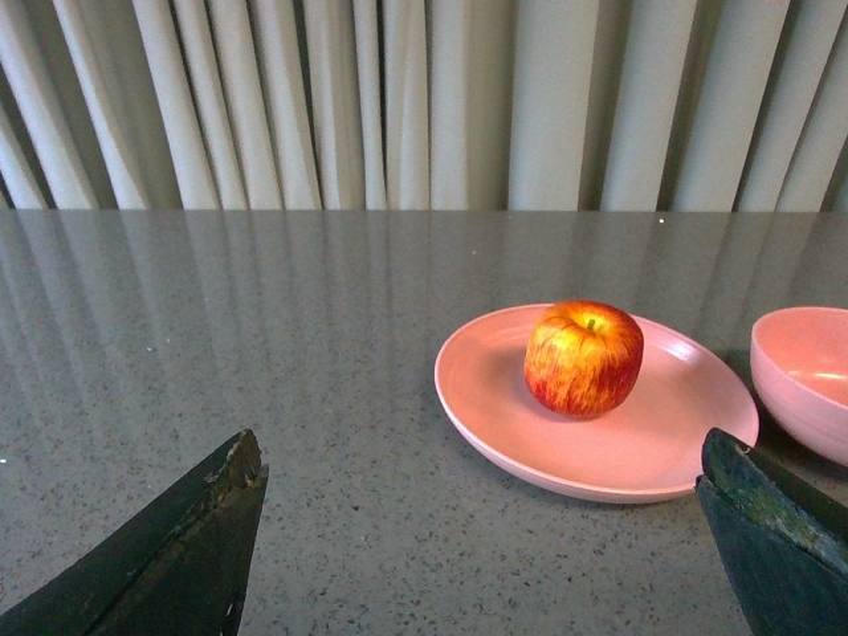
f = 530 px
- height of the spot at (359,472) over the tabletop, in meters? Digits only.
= 0.000
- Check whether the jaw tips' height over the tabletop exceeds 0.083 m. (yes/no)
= yes
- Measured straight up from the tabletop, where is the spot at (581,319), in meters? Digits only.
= 0.066
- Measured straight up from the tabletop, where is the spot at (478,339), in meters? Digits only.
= 0.020
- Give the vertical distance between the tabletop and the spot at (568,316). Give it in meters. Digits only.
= 0.068
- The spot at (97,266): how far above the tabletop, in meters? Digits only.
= 0.000
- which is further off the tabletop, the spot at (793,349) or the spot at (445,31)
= spot at (445,31)
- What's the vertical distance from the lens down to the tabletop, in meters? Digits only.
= 0.221
